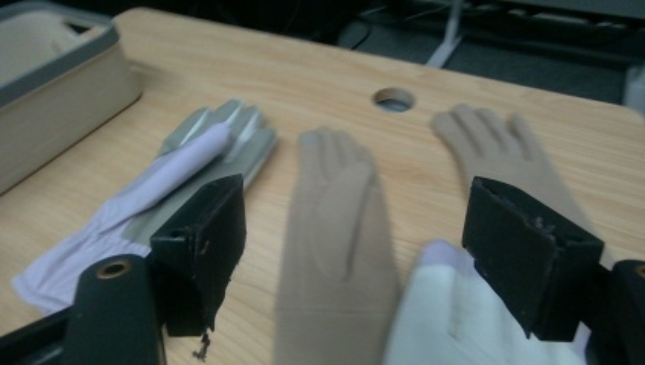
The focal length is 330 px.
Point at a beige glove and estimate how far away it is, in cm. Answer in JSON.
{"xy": [339, 292], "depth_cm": 24.2}
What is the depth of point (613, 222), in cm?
26.4
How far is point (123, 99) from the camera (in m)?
0.40
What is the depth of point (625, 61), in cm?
128.8
